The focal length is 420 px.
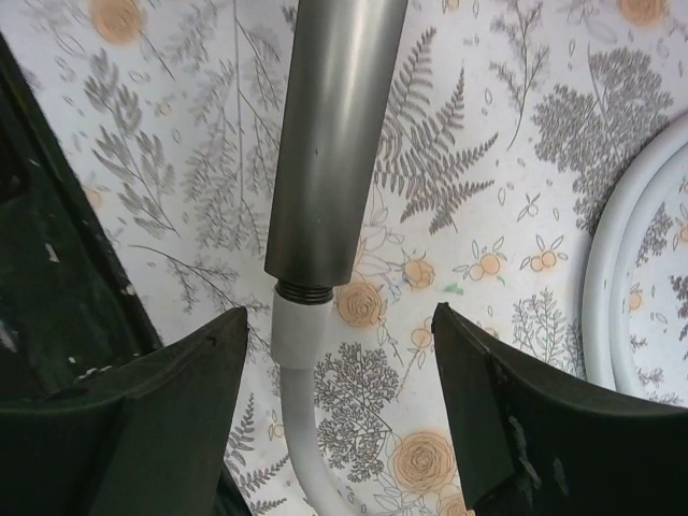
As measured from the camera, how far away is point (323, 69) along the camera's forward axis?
11.9 centimetres

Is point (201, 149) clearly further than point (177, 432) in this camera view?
Yes

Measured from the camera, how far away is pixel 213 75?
0.241 meters

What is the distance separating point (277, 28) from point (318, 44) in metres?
0.147

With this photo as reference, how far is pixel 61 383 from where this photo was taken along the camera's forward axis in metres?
0.246

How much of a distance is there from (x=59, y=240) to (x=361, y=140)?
0.209 meters

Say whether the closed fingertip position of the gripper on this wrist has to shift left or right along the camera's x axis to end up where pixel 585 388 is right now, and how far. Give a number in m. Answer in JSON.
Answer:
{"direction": "right", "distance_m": 0.047}

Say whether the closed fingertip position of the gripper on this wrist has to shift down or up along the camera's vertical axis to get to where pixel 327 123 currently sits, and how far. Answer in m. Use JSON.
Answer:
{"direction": "up", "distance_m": 0.060}

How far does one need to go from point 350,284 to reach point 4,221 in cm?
20.4

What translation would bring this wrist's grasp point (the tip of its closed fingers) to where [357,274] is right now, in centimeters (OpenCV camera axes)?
(0.9, -1.2, 10.2)

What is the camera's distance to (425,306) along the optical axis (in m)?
0.254

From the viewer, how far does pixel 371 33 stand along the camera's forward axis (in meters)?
0.118

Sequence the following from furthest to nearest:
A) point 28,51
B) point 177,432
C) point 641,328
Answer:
point 641,328 → point 28,51 → point 177,432

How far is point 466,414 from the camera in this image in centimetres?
11.1

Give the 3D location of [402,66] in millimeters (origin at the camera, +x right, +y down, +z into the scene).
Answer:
(34, -115, 246)

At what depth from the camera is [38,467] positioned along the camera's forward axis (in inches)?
2.08

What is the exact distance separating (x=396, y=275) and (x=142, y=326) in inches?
6.02

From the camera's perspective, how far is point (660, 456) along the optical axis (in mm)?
48

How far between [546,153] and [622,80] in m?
0.065

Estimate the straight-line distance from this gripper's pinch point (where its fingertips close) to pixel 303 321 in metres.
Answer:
0.013

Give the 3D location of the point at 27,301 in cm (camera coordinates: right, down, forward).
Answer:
(-18.5, 2.3, 24.3)

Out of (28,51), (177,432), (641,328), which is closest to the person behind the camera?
(177,432)

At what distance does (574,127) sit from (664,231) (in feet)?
0.284

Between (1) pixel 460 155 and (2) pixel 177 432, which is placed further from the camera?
(1) pixel 460 155

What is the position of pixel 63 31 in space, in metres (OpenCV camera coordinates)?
(-0.158, -0.130, 0.236)

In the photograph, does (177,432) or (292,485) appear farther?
(292,485)

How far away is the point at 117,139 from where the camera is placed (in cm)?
24.0
